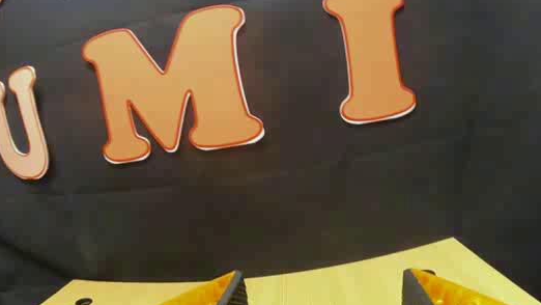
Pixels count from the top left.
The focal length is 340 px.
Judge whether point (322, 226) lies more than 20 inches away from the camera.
yes
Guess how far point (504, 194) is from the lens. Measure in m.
0.677
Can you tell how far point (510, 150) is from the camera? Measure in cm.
64.8
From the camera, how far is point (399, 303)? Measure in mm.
530
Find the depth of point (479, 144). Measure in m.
0.661
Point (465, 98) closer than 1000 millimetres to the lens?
yes
